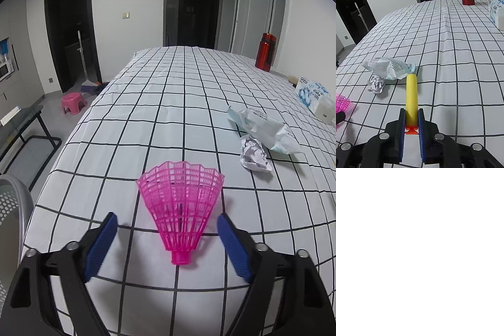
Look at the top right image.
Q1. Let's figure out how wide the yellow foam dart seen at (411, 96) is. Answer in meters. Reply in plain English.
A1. About 0.012 m, judging by the image.

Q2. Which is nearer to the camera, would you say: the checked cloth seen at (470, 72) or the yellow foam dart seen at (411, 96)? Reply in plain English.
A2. the yellow foam dart

